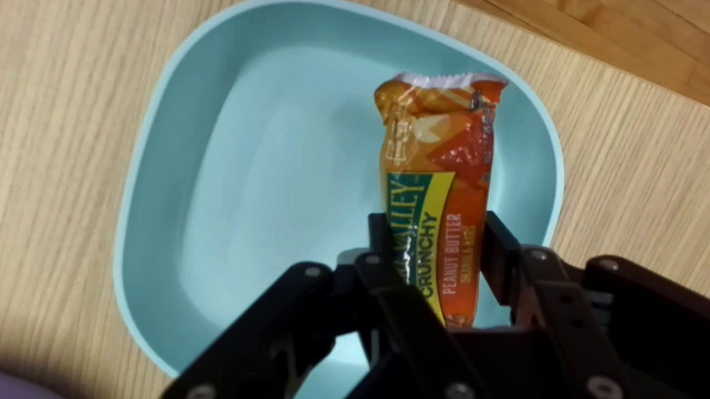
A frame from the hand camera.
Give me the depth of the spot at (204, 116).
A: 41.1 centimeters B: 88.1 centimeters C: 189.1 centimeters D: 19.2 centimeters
D
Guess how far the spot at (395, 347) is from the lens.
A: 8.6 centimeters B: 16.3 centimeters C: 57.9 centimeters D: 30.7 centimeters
A
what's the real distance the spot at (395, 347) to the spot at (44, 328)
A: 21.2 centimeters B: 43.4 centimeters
A
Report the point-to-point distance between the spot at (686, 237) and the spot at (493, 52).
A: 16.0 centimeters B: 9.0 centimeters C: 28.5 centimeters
A
